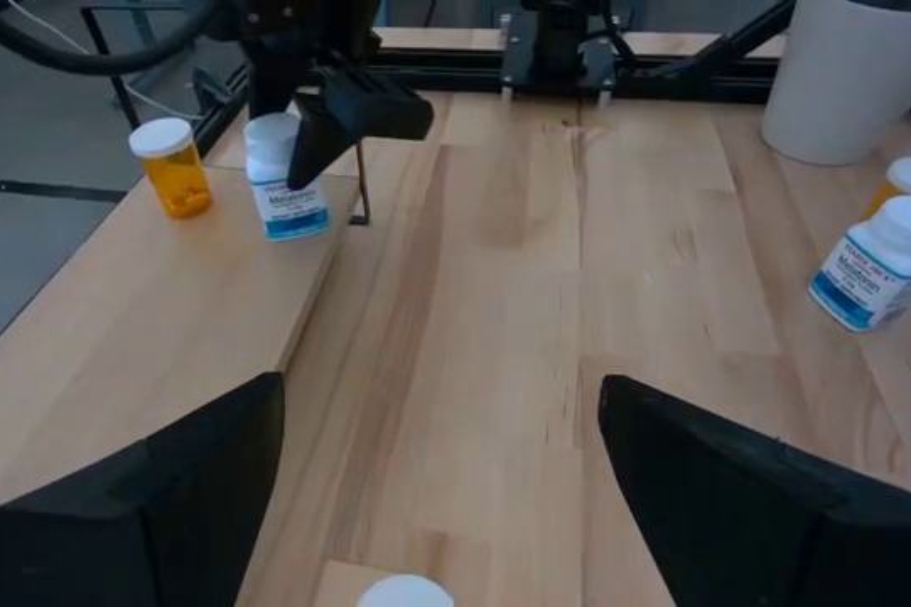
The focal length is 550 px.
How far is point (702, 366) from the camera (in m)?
0.37
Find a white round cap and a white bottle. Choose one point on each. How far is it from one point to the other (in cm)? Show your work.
White round cap: at (161, 137), depth ~ 39.3 cm
White bottle: at (292, 209), depth ~ 39.5 cm
Difference across the image ~ 10.9 cm
Depth difference = 39.5 - 39.3 = 0.2 cm
Total distance = sqrt(difference across the image**2 + depth difference**2) = sqrt(10.9**2 + 0.2**2) = 10.9 cm
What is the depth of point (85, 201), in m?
2.00
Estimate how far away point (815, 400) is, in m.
0.35
